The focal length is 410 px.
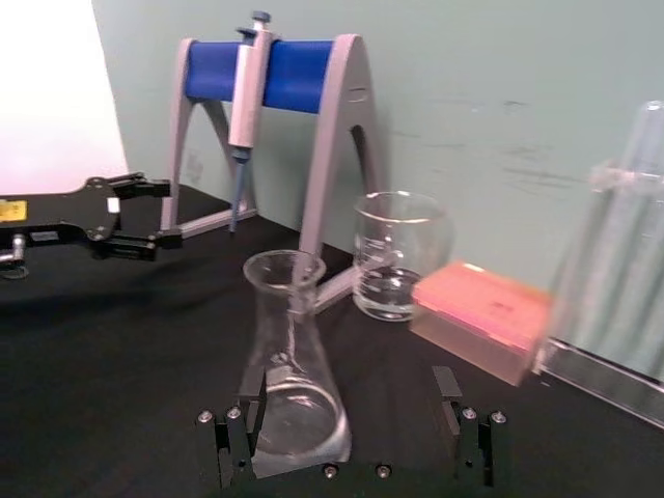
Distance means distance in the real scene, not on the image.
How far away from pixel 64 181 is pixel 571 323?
42.16 inches

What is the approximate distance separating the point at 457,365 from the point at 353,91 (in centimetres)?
27.2

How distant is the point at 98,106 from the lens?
0.967 m

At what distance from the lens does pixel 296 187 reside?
623mm

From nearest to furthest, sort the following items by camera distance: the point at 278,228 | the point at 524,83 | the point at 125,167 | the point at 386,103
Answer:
the point at 524,83 < the point at 386,103 < the point at 278,228 < the point at 125,167

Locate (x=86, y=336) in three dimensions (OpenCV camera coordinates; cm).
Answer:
(-24.2, 8.7, 40.4)

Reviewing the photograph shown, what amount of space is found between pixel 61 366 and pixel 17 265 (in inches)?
3.99

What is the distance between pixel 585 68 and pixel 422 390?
11.64 inches

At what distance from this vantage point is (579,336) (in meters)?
0.393

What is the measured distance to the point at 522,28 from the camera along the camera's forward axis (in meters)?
0.348

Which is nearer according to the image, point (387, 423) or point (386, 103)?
point (387, 423)

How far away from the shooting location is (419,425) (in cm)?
31.5

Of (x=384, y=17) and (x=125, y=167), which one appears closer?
(x=384, y=17)

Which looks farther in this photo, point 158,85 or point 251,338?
point 158,85

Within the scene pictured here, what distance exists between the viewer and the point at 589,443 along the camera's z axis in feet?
0.985

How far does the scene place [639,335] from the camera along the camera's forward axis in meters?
0.358

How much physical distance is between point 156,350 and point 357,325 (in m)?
0.199

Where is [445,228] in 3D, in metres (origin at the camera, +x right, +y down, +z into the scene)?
(0.132, -0.023, 0.464)

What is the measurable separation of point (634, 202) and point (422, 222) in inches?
6.70

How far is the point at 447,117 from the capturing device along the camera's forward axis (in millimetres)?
421

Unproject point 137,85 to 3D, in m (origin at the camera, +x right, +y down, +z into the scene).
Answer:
(-0.413, -0.352, 0.872)

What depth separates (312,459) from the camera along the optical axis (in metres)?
0.246

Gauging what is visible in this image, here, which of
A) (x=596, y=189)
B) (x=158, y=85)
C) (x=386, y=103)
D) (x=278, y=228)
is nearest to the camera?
(x=596, y=189)
